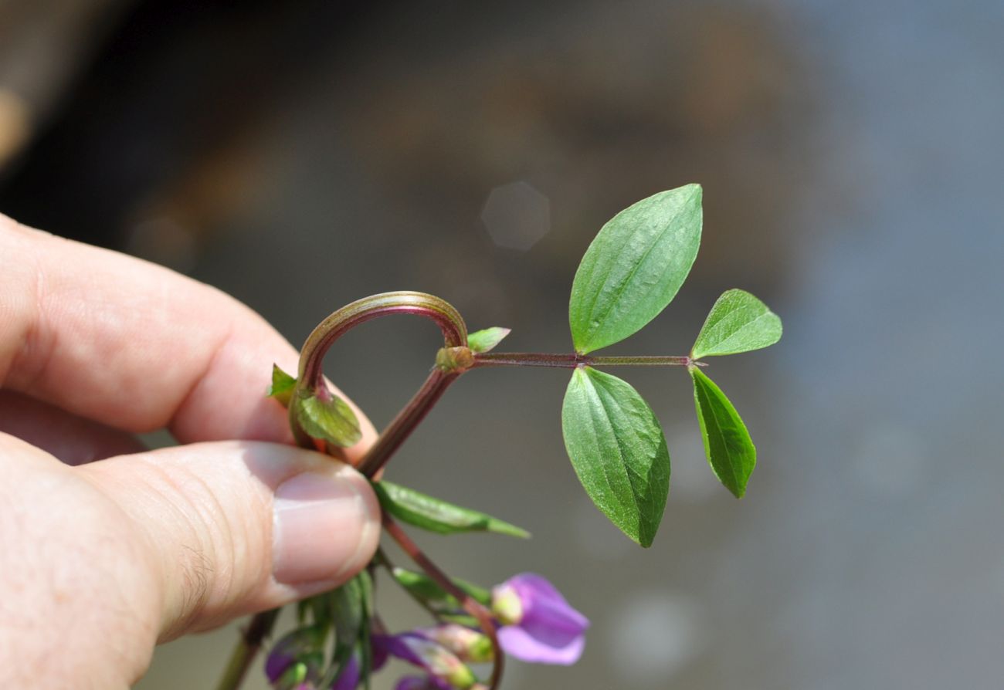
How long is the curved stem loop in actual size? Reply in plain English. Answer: The longest visible dimension of the curved stem loop is 1.2 inches.
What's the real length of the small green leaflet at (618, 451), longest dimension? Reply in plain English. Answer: The longest visible dimension of the small green leaflet at (618, 451) is 1.1 inches.
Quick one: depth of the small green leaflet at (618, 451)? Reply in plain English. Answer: The camera sees the small green leaflet at (618, 451) at a depth of 8.2 inches.
